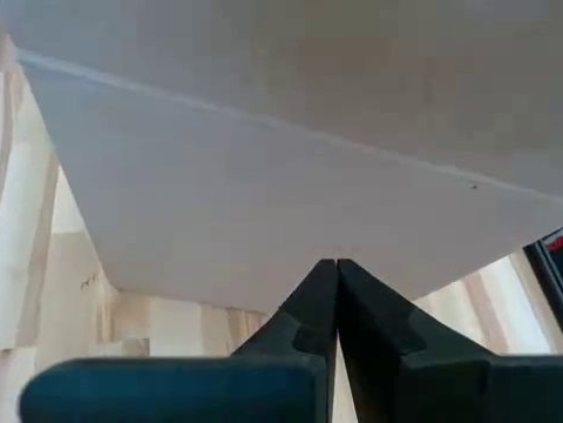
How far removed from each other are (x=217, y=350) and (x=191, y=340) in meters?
0.025

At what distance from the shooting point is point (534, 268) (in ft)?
1.674

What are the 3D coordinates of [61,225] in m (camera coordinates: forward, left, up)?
(0.372, 0.209, -0.013)

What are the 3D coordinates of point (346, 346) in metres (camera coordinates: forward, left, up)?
(0.089, -0.016, -0.032)

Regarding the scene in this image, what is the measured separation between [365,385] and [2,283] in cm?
36.2

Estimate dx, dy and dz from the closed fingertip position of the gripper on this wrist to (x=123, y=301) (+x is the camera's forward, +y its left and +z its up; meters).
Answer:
(0.239, 0.159, -0.062)

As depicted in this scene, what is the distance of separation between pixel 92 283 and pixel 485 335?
42.8 cm

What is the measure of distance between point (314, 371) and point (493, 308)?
50.9cm

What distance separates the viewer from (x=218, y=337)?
351 mm

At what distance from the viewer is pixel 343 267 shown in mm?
96

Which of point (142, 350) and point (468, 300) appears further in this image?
point (468, 300)

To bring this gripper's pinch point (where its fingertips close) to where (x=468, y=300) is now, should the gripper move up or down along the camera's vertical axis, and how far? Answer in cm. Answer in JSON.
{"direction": "down", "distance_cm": 9.1}

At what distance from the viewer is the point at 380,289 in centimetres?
8.1

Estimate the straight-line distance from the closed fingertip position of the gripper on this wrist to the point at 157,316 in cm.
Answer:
28.3

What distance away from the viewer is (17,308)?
1.066 feet

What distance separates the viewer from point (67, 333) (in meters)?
0.323

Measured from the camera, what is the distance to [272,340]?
0.061m

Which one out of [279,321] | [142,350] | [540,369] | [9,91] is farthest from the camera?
[9,91]

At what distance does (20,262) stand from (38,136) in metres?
0.147

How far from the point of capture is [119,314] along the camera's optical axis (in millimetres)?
342

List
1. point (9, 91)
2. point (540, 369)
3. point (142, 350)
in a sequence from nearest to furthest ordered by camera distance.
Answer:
1. point (540, 369)
2. point (142, 350)
3. point (9, 91)

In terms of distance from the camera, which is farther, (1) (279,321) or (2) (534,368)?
(1) (279,321)

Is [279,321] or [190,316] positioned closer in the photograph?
[279,321]

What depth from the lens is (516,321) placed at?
1.491ft

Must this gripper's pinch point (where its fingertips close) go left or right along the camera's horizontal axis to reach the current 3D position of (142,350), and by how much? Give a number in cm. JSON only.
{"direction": "left", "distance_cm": 13.6}

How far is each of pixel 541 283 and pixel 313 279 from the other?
0.547 meters

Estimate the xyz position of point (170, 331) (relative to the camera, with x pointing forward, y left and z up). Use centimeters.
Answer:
(34.4, 9.9, -10.8)
